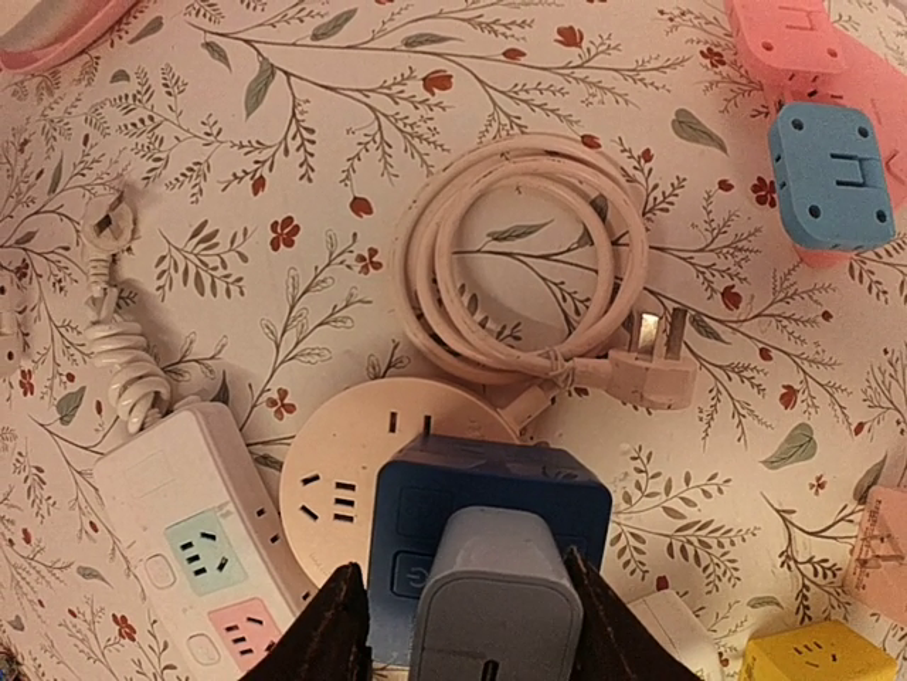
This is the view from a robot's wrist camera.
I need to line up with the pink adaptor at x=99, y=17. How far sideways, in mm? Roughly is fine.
241 millimeters left.

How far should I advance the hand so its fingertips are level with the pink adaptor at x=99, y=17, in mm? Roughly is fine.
Approx. 225 millimeters.

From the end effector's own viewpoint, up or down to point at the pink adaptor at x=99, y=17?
Up.

